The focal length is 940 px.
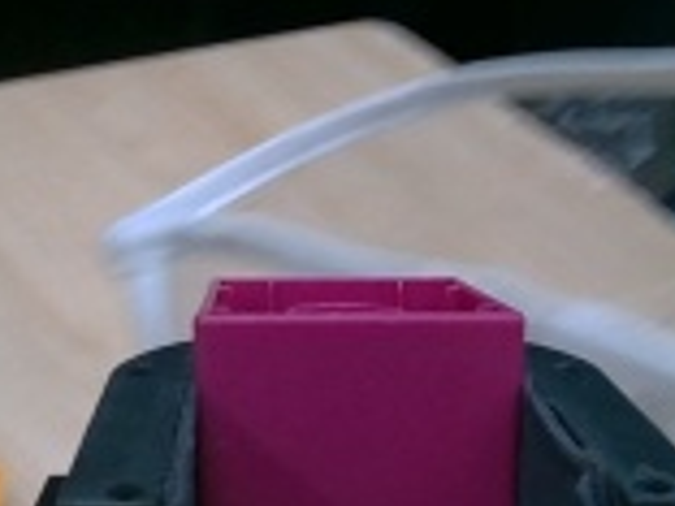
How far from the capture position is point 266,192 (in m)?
0.497

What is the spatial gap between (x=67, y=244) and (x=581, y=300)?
251 millimetres

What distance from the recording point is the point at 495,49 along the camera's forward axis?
1.716 metres

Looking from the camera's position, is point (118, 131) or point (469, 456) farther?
point (118, 131)

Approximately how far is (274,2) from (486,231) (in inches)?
48.58

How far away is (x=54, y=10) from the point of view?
1.404 m

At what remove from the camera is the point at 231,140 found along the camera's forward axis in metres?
0.531

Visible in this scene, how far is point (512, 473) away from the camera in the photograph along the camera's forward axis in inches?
3.70

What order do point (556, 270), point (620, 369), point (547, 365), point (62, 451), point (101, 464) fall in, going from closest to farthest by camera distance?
point (101, 464) < point (547, 365) < point (620, 369) < point (62, 451) < point (556, 270)

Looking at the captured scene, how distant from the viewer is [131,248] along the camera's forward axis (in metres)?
0.218

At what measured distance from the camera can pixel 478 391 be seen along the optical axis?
0.093 m

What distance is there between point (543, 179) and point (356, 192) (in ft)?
0.399

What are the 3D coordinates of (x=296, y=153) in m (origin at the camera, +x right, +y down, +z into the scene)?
(-0.013, -0.029, 0.282)

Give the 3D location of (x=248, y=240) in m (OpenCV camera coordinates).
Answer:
(-0.020, -0.003, 0.209)

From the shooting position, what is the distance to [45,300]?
399 mm

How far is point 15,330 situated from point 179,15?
1.250 meters

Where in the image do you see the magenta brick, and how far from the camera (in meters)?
(356,460), 0.092 meters

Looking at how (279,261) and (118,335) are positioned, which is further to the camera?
(118,335)
